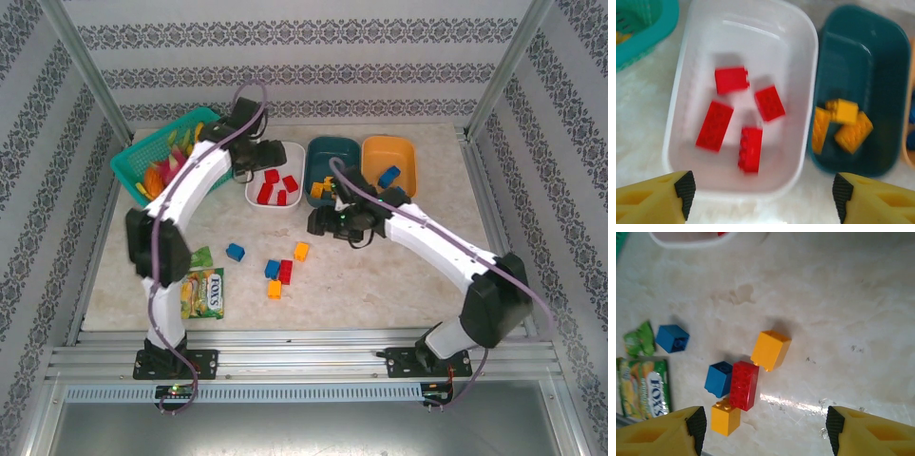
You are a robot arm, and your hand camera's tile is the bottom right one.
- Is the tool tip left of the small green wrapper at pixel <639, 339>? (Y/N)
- N.
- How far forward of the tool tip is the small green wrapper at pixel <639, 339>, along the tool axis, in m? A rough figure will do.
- Looks like 0.26 meters.
